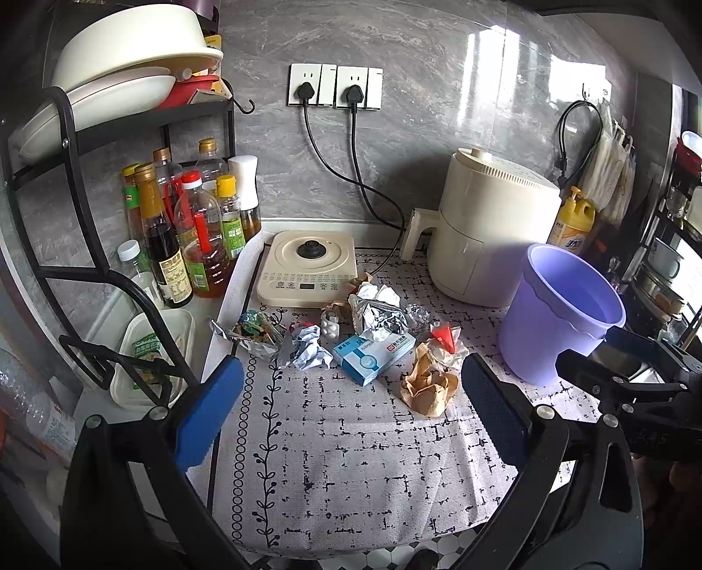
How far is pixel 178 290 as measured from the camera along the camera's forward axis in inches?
15.51

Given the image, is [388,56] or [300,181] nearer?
[388,56]

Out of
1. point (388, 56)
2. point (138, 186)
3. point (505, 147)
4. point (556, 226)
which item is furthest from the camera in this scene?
point (556, 226)

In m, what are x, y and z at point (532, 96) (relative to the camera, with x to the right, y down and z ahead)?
(0.424, -0.430, 0.407)

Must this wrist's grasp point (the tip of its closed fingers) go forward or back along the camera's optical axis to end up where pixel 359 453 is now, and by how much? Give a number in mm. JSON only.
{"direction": "forward", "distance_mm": 132}

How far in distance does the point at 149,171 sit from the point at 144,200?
4.4 cm

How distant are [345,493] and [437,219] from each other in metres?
0.459

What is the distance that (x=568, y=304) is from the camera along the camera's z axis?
23.8 centimetres

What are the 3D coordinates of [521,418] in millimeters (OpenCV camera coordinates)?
(54, 43, 64)

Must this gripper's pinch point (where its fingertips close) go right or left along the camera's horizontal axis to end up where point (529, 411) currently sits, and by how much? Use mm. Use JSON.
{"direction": "right", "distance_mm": 59}

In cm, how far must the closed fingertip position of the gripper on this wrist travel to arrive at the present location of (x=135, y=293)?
18.4

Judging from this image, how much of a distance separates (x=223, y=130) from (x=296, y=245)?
0.955 ft

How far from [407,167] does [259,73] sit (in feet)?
1.195

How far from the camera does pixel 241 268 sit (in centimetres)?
47.1

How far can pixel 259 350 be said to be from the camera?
1.110ft

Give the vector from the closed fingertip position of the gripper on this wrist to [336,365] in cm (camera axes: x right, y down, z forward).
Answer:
(-1.9, 8.1, 23.0)

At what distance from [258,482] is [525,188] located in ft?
1.698

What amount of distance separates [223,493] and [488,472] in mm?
307

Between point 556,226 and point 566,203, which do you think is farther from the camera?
point 556,226

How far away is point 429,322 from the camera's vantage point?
0.431 metres

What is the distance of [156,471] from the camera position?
0.139 feet

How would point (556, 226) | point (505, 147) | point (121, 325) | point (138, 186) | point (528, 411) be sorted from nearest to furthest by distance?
point (528, 411)
point (138, 186)
point (121, 325)
point (505, 147)
point (556, 226)

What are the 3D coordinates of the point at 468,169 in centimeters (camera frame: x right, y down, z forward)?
(18.2, -17.2, 36.4)

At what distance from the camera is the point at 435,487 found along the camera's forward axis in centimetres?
22.7

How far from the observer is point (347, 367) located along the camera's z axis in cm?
34.4

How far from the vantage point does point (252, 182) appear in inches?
18.38

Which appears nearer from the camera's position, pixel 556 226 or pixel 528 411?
pixel 528 411
